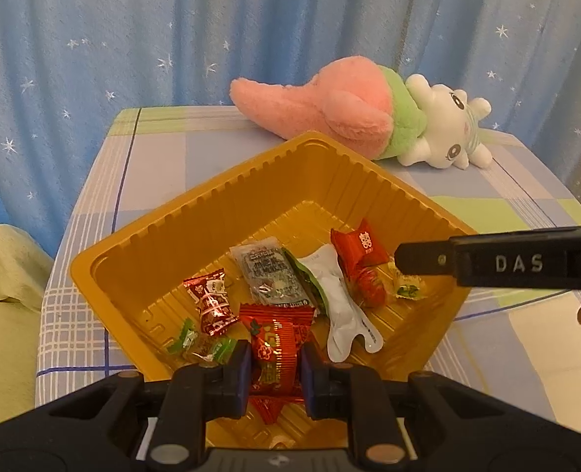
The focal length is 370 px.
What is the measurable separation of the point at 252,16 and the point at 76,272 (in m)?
0.51

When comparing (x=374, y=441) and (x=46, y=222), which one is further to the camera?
(x=46, y=222)

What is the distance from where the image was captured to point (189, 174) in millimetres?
418

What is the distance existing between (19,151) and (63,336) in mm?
520

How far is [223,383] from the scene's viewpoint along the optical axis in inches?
3.83

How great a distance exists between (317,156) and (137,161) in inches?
8.97

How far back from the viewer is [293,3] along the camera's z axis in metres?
0.58

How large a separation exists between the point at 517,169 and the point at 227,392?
0.66m

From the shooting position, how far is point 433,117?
454mm

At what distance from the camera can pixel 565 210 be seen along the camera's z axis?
502 millimetres

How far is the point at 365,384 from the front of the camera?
0.09 meters

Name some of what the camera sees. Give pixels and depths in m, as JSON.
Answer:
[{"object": "yellow plastic tray", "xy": [209, 194], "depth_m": 0.288}, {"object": "white character", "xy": [359, 243], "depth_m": 0.316}, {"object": "shiny red snack packet", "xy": [278, 342], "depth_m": 0.146}, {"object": "checked tablecloth", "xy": [75, 325], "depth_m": 0.254}]

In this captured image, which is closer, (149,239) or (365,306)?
(149,239)

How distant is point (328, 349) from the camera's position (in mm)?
254

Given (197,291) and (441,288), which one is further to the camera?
(441,288)

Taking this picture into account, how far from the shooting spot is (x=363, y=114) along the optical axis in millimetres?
374

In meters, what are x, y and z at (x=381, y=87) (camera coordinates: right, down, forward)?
(0.109, -0.180, 0.409)

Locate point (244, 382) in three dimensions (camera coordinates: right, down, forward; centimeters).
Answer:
(-1.4, 4.5, 10.6)
